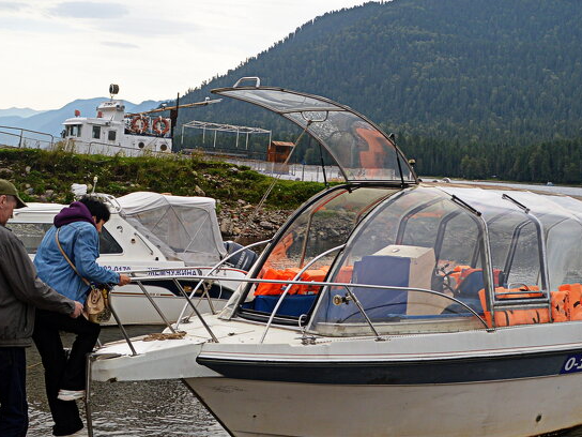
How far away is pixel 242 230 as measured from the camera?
108 ft

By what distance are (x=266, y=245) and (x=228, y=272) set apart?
611mm

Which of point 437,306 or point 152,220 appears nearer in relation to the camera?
point 437,306

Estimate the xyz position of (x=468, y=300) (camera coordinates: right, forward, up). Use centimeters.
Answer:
(205, 913, -95)

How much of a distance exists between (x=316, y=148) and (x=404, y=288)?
2982 millimetres

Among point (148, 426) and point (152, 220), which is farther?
point (152, 220)

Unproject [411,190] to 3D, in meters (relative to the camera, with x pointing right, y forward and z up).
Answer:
(1.53, 10.09, 0.36)

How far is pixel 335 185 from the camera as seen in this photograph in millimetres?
10688

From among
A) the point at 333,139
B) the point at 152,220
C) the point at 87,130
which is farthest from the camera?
the point at 87,130

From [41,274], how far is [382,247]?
3702mm

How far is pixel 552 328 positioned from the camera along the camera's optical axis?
30.7 feet

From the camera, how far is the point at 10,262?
6107 millimetres

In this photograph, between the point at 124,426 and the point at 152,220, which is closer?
the point at 124,426

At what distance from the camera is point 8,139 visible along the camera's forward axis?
49.1 metres

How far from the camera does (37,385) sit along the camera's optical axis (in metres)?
12.7

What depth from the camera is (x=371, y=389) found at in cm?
837

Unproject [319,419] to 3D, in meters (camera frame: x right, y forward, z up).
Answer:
(0.31, 8.49, -2.11)

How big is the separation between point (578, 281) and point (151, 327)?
1046 cm

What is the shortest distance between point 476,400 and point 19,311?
5.13 meters

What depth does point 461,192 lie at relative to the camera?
33.5ft

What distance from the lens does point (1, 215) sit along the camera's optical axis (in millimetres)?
6535

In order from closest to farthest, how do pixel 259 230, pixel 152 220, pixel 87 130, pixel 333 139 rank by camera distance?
1. pixel 333 139
2. pixel 152 220
3. pixel 259 230
4. pixel 87 130

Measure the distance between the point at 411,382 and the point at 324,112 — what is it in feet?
11.5
